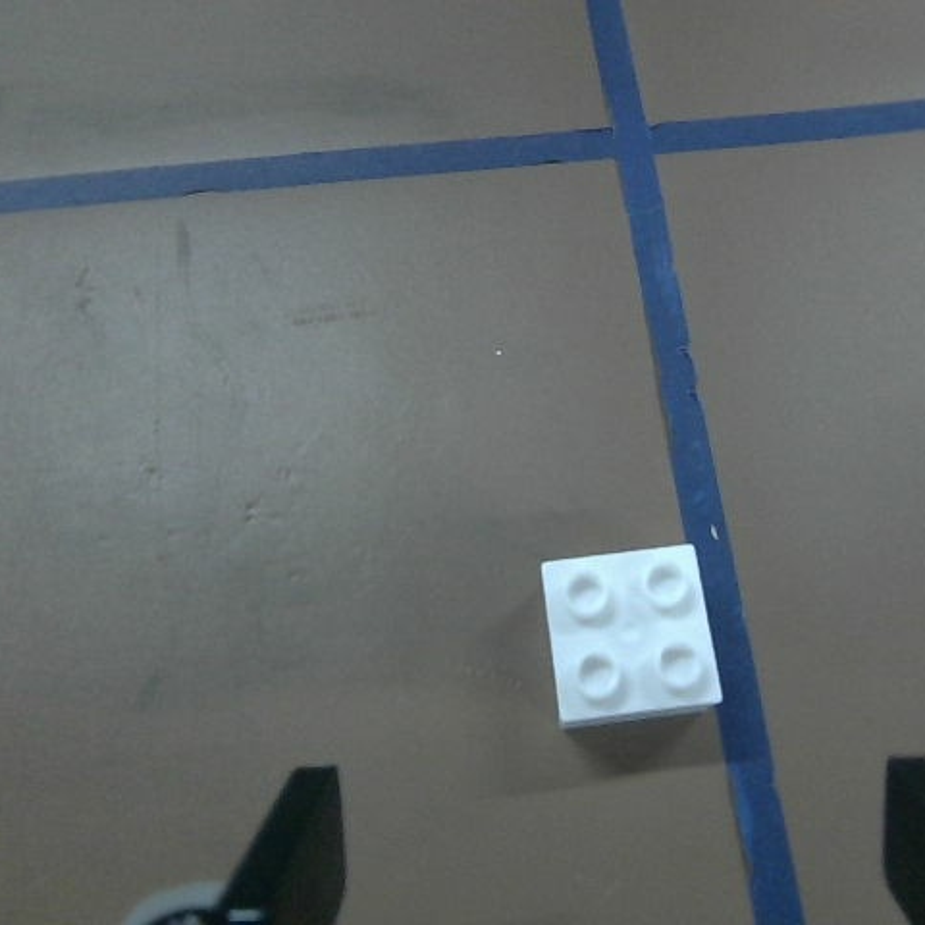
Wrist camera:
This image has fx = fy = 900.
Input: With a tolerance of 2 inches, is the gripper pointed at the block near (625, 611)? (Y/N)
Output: Y
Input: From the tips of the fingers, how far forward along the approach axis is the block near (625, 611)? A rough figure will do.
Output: 2 centimetres
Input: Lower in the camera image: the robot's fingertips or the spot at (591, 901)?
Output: the spot at (591, 901)
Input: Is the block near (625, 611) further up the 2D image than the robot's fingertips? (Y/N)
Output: Y
